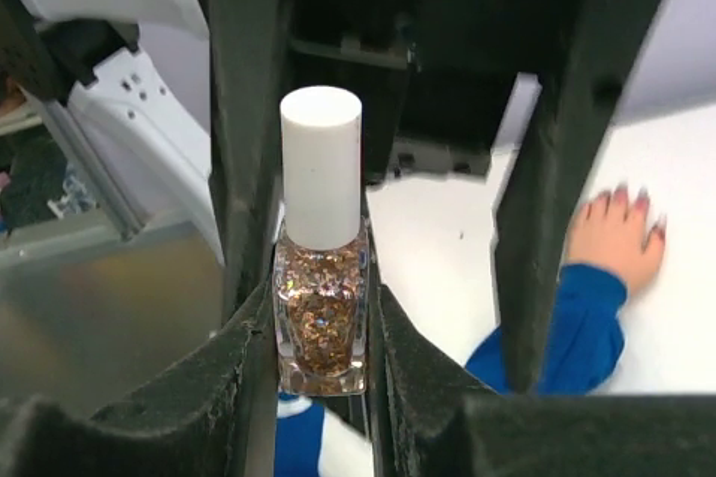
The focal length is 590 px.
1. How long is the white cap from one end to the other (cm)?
About 3 centimetres
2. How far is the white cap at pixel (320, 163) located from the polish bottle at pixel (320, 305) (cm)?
About 3 centimetres
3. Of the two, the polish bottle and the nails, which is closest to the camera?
The polish bottle
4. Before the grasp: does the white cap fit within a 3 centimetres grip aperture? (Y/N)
Y
